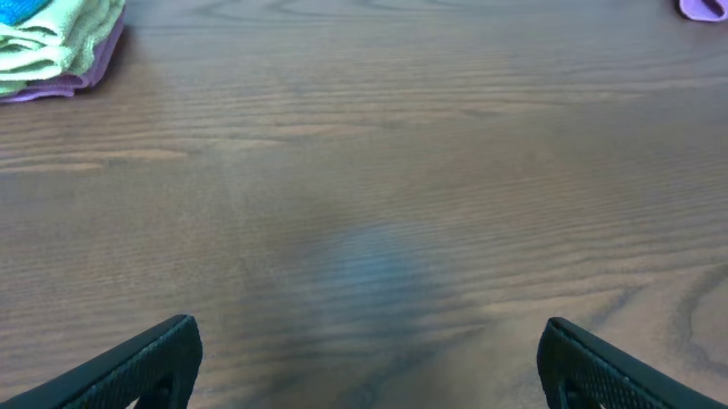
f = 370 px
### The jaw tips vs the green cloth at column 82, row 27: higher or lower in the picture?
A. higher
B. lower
B

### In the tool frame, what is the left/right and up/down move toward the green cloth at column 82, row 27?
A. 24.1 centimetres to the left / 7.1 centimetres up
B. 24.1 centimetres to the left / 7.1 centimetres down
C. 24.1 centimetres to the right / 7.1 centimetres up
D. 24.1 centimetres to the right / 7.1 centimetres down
A

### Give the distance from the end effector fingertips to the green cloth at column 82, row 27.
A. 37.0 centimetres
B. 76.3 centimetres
A

